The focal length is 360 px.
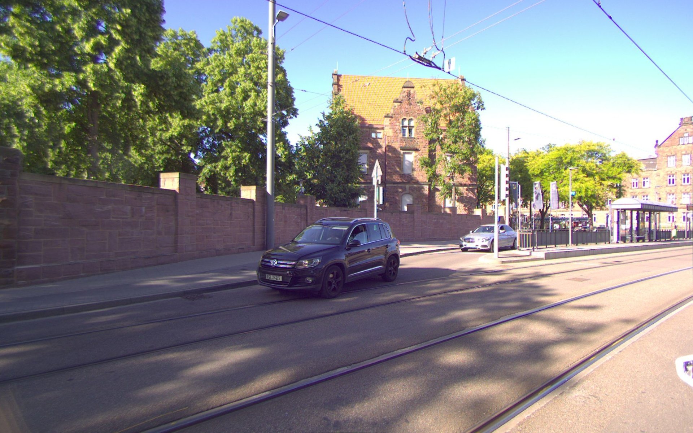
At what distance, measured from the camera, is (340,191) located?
76.9 feet

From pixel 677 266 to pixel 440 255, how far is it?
8166mm

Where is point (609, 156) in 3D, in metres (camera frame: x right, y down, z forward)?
(34.87, -8.12, 47.64)

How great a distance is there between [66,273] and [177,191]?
12.4 ft

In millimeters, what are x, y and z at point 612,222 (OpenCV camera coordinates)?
(18684, 247, 25188)

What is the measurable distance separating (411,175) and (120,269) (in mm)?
36191

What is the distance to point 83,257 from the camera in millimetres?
8640

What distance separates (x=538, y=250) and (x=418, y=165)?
24763mm

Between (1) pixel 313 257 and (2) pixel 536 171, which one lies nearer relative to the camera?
(1) pixel 313 257

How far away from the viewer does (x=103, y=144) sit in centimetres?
1844

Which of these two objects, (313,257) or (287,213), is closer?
(313,257)

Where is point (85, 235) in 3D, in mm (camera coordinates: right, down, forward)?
(-6427, 389, 8644)

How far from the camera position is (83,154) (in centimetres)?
1571

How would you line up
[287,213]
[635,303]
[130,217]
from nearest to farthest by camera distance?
[635,303], [130,217], [287,213]

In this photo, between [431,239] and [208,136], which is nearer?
[431,239]

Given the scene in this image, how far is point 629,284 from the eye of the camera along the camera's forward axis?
884cm

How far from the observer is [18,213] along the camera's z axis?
291 inches

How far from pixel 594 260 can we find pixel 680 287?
628 cm

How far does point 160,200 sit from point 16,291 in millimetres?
4311

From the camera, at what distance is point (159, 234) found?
10.7m

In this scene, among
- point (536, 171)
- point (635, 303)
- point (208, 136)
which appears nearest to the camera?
point (635, 303)

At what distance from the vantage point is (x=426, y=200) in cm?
4298

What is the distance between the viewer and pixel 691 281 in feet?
30.5
